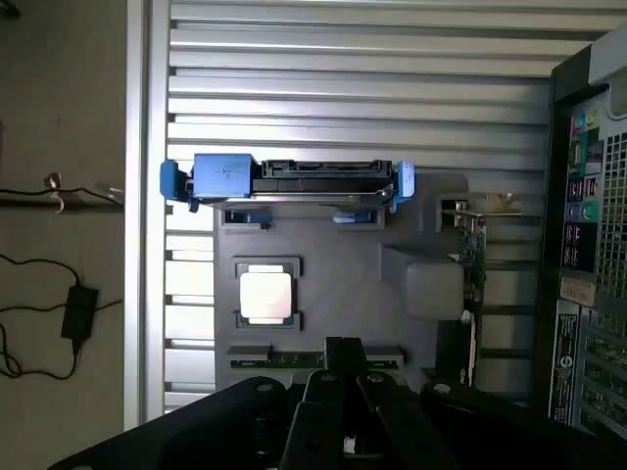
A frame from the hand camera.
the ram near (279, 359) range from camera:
12.7 inches
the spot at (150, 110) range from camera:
13.3 inches
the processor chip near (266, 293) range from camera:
12.5 inches
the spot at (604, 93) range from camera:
10.7 inches
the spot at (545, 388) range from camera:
12.7 inches
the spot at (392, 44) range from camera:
13.0 inches
